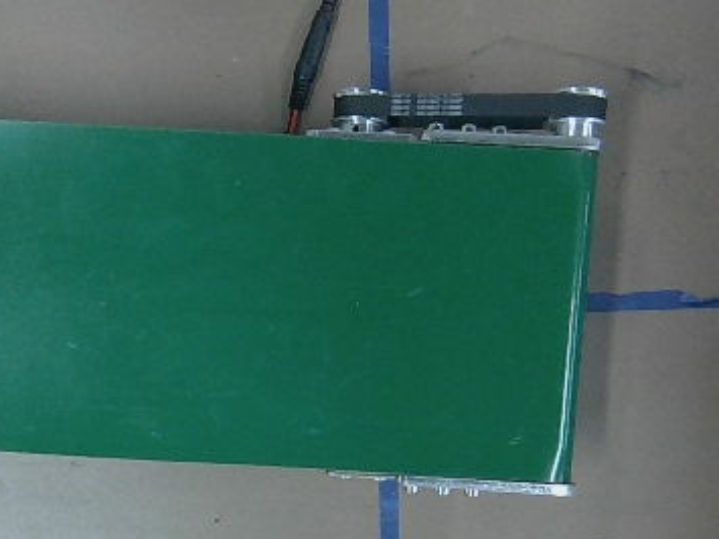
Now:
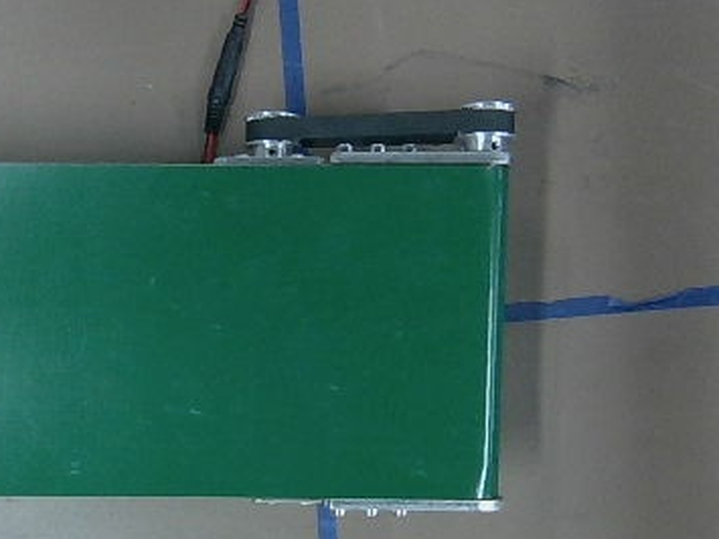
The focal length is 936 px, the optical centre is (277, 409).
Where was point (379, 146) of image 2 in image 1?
[470, 127]
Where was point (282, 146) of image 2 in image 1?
[370, 123]
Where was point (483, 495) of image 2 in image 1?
[555, 480]
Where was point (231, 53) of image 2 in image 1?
[320, 31]
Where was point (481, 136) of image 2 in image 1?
[572, 122]
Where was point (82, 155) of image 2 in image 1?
[165, 124]
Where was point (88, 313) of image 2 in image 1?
[172, 278]
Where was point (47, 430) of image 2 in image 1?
[125, 393]
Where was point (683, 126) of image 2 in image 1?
out of view
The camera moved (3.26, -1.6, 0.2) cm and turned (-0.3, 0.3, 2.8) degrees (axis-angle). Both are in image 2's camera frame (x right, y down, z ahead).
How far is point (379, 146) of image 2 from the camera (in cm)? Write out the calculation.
Same point in image 1: (470, 127)
Lens distortion: small
With the camera's turn undone = (470, 127) rotated by (0.3, -0.3, -2.8) degrees = (451, 113)
Disparity in x = 451 − 379 = 72 px
Pixels from centre = 451 − 277 = 174 px
Depth = (focal length × move right − pixels from centre × move ahead) ÷ disparity = (936 × 3.26 − 174 × 0.2) ÷ 72 = (3051.36 − 34.8) ÷ 72 = 3016.56 ÷ 72 = 41.9 cm
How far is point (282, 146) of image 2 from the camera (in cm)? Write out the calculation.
Same point in image 1: (370, 123)
Lens distortion: small
With the camera's turn undone = (370, 123) rotated by (0.3, -0.3, -2.8) degrees = (351, 114)
Disparity in x = 351 − 282 = 69 px
Pixels from centre = 351 − 277 = 74 px
Depth = (focal length × move right − pixels from centre × move ahead) ÷ disparity = (936 × 3.26 − 74 × 0.2) ÷ 69 = (3051.36 − 14.8) ÷ 69 = 3036.56 ÷ 69 = 44.0 cm
